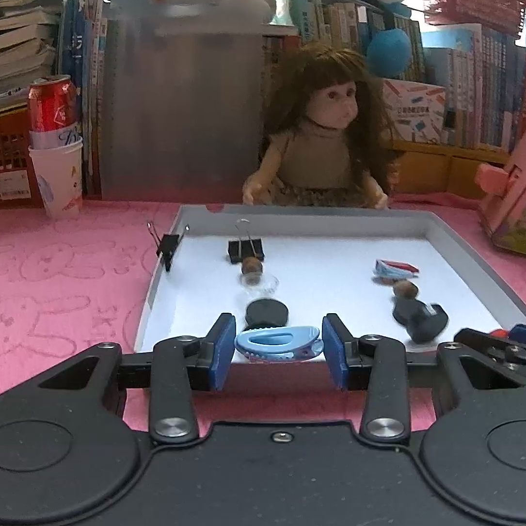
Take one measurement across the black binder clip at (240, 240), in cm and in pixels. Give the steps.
True span ≈ 3.2 cm
Endpoints: (228, 242), (260, 239)
Apparent span = √((260 - 228)² + (242 - 239)²) = 32 px
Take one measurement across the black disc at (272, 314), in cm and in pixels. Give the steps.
True span ≈ 3.3 cm
Endpoints: (246, 314), (288, 314)
Apparent span = 288 - 246 = 42 px
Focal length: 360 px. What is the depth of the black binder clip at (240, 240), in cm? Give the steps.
Depth = focal length × true span / apparent span = 360 × 3.2 / 32 = 36.0 cm
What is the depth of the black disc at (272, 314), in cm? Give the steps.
Depth = focal length × true span / apparent span = 360 × 3.3 / 42 = 28.3 cm
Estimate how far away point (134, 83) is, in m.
0.45
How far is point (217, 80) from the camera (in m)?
0.47
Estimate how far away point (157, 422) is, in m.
0.06
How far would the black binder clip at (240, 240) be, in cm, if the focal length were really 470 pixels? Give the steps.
Depth = focal length × true span / apparent span = 470 × 3.2 / 32 = 47.0 cm
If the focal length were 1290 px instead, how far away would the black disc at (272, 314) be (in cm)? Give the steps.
Depth = focal length × true span / apparent span = 1290 × 3.3 / 42 = 101.4 cm
